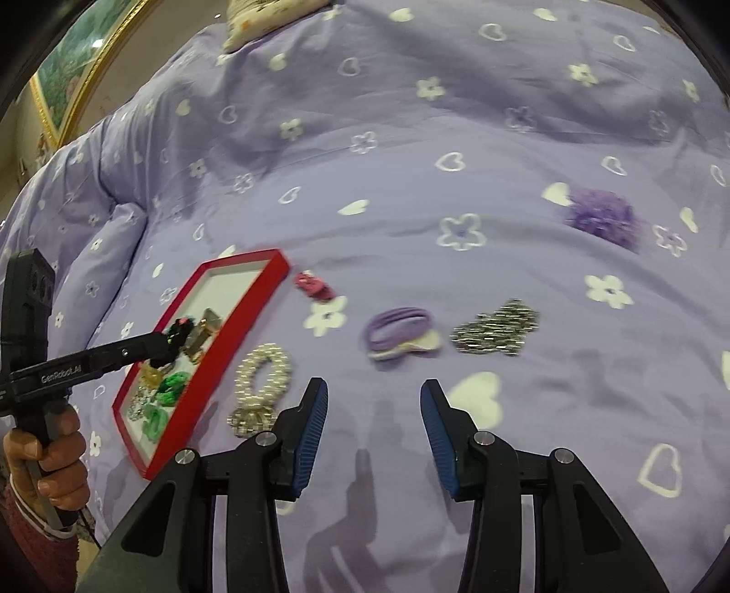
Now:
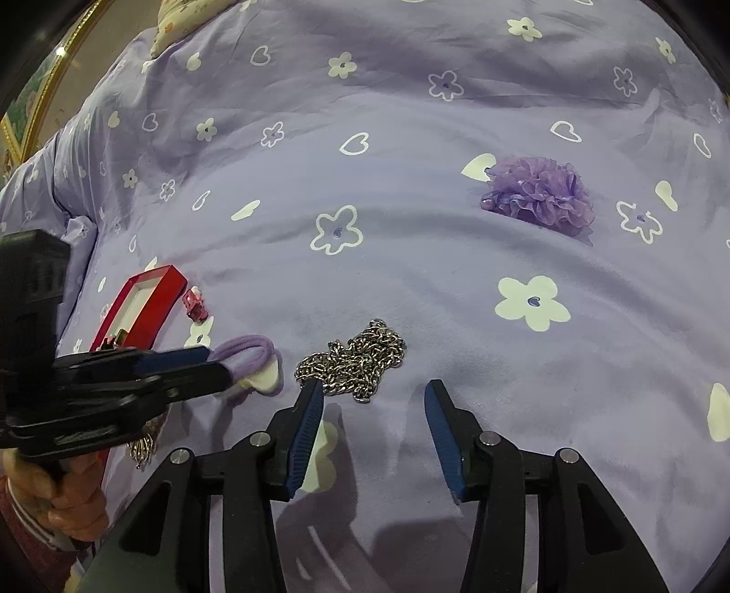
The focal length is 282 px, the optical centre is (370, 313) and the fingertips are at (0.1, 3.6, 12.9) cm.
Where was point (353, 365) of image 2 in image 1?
[501, 330]
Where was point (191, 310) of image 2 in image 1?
[316, 290]
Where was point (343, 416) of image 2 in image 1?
[500, 367]
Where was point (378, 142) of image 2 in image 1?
[472, 162]
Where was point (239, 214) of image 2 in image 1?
[347, 210]
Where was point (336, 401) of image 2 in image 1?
[492, 355]
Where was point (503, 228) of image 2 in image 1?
[588, 241]
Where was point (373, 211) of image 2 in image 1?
[492, 219]
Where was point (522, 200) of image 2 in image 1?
[597, 222]
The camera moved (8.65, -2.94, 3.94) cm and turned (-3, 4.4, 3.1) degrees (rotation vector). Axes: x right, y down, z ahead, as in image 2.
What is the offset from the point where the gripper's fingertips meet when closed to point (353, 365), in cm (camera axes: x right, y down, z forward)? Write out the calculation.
Same point in image 1: (501, 330)
Lens distortion: too large to triangulate
Estimated depth ≈ 14.6 cm
Right of the camera = (x - centre x) × depth / focal length = (353 - 370) × 14.6 / 282 = -0.9 cm
Down from the camera = (y - centre y) × depth / focal length = (365 - 313) × 14.6 / 282 = 2.7 cm
Offset = (right, down, depth) - fingertips = (-0.9, 2.7, 14.6) - (0.1, 3.6, 12.9) = (-1.0, -0.9, 1.7) cm
Between the fingers? no
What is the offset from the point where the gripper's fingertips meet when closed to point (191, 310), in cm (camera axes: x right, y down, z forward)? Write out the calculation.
Same point in image 1: (316, 290)
Lens distortion: too large to triangulate
Estimated depth ≈ 20.8 cm
Right of the camera ≈ -15.5 cm
Down from the camera ≈ -0.2 cm
Offset = (right, down, depth) - fingertips = (-15.5, -0.2, 20.8) - (0.1, 3.6, 12.9) = (-15.6, -3.8, 7.9) cm
Between the fingers? no
